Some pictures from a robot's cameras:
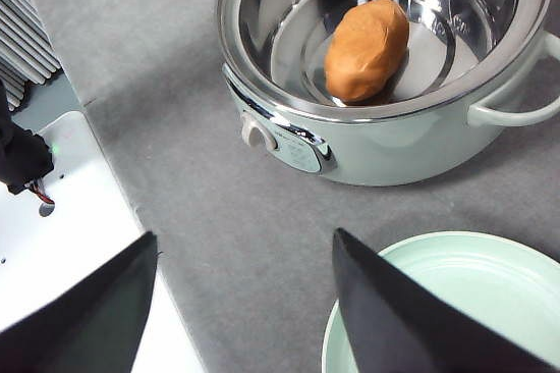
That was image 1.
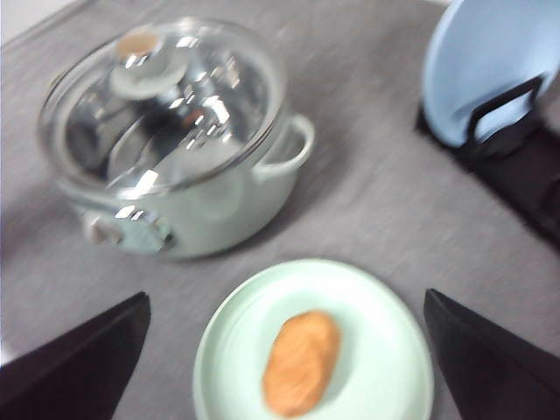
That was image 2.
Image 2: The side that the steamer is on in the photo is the left.
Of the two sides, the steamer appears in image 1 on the right.
